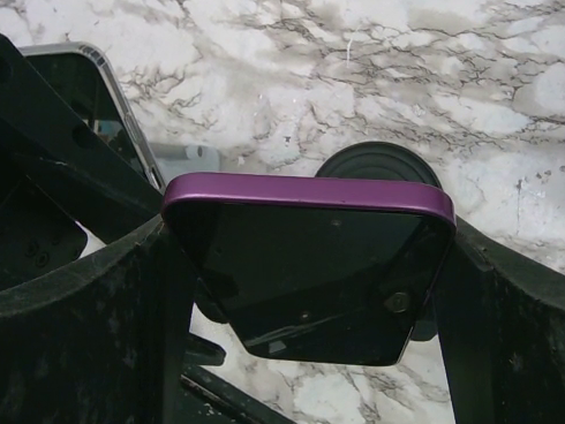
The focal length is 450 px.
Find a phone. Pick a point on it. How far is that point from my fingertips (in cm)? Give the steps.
Where the fingertips would meet: pixel (312, 214), depth ≈ 14.9 cm
Phone: pixel (319, 267), depth ≈ 12.0 cm
Forward = object depth − fingertip depth = 12.0 − 14.9 = -2.9 cm
Right of the fingertips ≈ 0.3 cm
Down from the fingertips ≈ 1.0 cm
Total distance = √(forward² + right² + down²) = √((-2.9)² + 0.3² + 1.0²) = 3.1 cm
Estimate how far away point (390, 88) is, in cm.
38.4
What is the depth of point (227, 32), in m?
0.422
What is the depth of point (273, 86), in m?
0.406
